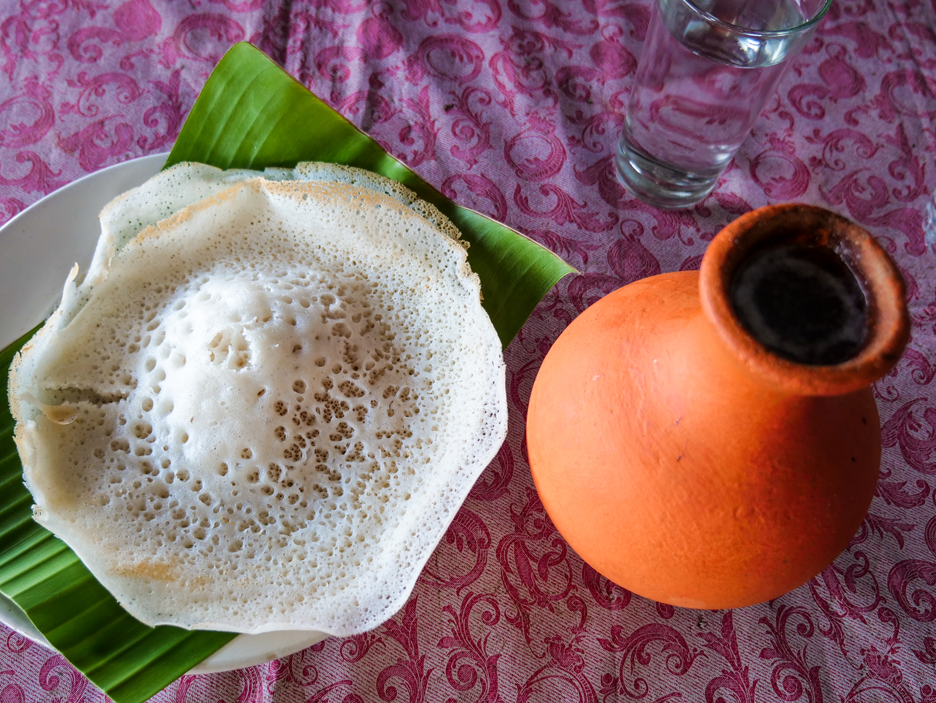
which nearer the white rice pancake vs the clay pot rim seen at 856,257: The clay pot rim
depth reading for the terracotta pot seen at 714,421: 288 millimeters
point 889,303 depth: 250 millimeters
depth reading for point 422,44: 549 millimeters
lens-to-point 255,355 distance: 364 millimeters
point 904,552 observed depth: 425 millimeters
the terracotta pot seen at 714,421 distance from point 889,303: 66 millimeters
